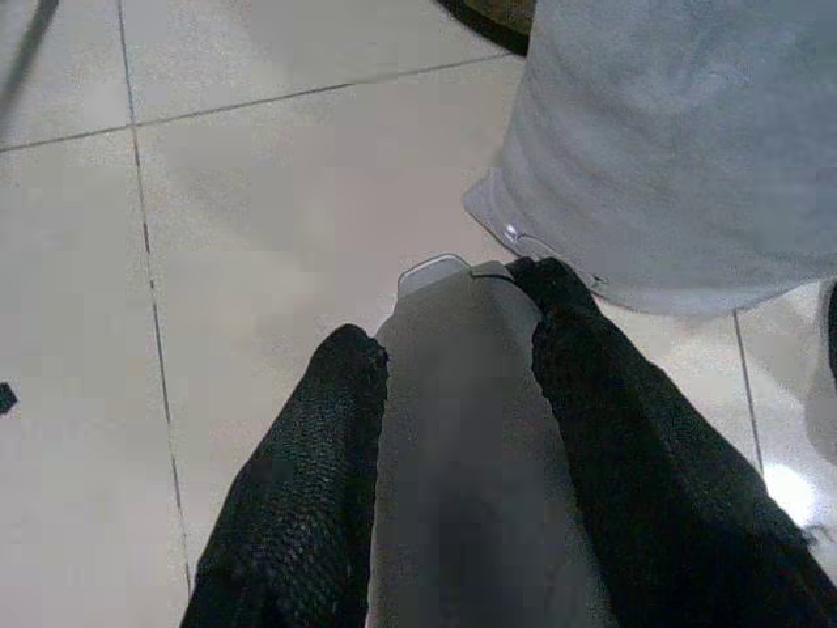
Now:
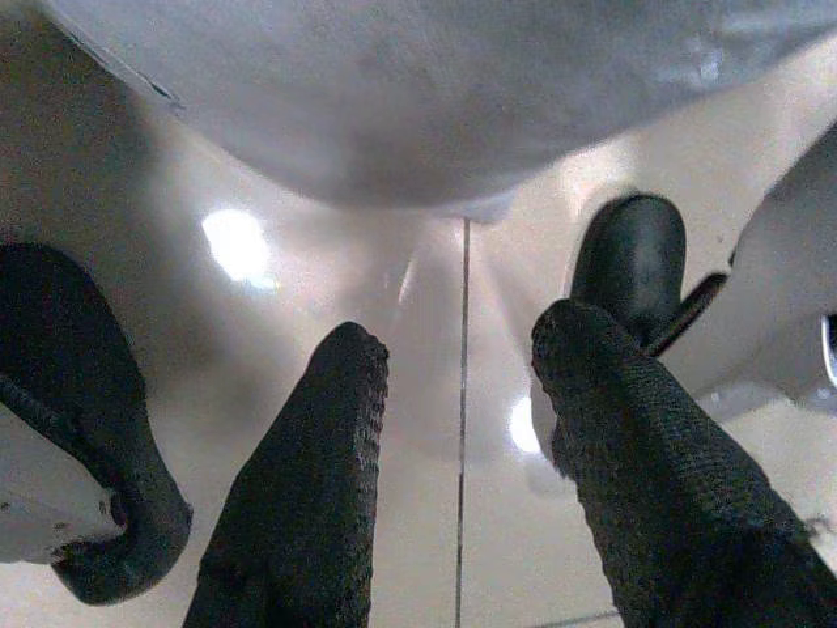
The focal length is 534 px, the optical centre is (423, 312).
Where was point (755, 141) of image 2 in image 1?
out of view
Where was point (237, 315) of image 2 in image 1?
hidden
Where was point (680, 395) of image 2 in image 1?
on the gripper
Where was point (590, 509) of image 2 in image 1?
on the gripper
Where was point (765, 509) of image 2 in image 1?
on the gripper
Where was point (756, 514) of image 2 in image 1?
on the gripper
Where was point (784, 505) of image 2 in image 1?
on the gripper
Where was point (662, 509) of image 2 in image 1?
on the gripper
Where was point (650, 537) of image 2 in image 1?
on the gripper
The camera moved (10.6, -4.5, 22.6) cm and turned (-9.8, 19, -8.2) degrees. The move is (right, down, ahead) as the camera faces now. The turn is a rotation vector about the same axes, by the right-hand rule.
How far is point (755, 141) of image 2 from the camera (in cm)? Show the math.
Match in image 1: out of view, so can't triangulate
Estimated depth: about 44.9 cm
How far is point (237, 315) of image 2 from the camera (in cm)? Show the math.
Match in image 1: hidden, so can't triangulate
Estimated depth: about 41.0 cm
